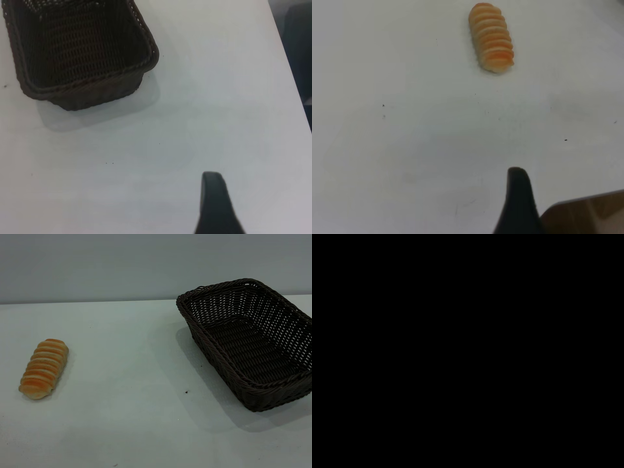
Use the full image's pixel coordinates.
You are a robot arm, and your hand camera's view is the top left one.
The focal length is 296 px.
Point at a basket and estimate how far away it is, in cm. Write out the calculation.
Location: (150, 51)
Endpoints: (12, 55), (159, 55)
Size in pixels = 159 - 12 = 147 px
Actual size ~ 19.7 cm
Depth = focal length * actual size / size in pixels = 296 * 19.7 / 147 = 39.7 cm
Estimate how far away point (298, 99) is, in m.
0.54
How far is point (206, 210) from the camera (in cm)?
9.4
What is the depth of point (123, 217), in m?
0.41
